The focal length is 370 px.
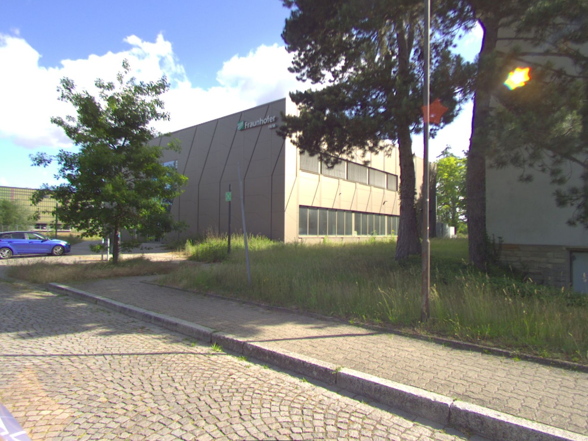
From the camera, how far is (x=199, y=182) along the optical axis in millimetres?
29945

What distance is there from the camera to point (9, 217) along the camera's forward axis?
213 feet

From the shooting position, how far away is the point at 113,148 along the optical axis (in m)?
13.5

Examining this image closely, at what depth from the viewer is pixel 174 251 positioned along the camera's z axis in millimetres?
24709

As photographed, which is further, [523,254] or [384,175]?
[384,175]

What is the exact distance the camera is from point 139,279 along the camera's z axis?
34.4 ft

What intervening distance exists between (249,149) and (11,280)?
56.9 feet

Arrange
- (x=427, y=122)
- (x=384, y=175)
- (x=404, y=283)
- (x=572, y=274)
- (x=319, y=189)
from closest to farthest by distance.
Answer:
(x=427, y=122) < (x=404, y=283) < (x=572, y=274) < (x=319, y=189) < (x=384, y=175)

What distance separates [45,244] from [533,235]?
24.9 meters

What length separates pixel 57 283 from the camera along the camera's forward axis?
32.0ft

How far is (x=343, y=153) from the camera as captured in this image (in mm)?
10910

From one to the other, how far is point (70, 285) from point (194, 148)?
73.8 feet

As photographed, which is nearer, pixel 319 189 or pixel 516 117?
pixel 516 117

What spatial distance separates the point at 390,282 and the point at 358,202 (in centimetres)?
2370

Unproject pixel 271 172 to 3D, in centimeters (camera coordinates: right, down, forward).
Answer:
(-154, -318, 2493)

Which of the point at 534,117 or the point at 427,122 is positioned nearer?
the point at 427,122

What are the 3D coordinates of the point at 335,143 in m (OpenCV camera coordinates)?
(1.19, -2.16, 10.64)

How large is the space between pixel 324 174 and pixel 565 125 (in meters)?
21.5

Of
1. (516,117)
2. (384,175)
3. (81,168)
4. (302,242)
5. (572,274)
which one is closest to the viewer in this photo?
(516,117)

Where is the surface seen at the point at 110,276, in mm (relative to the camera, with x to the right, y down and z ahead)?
(-5506, 1643, 10768)

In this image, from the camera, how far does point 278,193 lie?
2445 centimetres

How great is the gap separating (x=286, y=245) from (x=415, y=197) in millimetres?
9737

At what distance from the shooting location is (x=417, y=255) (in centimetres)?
1552
